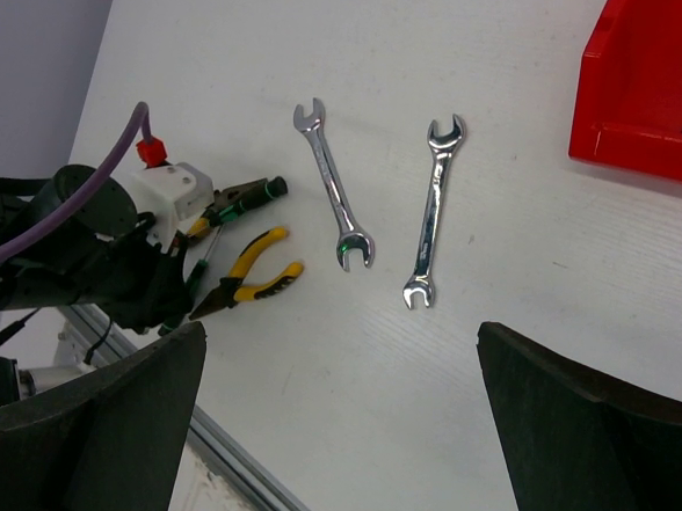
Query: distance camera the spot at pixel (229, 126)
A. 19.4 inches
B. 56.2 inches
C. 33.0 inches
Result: A. 19.4 inches
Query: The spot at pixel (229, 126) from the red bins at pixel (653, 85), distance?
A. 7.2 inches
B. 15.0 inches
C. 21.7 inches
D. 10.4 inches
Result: B. 15.0 inches
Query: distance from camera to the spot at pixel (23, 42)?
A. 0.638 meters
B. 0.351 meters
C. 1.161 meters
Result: A. 0.638 meters
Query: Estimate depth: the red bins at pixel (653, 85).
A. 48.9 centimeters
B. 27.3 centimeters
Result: B. 27.3 centimeters
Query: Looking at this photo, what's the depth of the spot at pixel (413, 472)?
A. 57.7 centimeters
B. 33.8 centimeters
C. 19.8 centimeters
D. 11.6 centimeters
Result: B. 33.8 centimeters
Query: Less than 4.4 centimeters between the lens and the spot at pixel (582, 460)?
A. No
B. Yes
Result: A. No
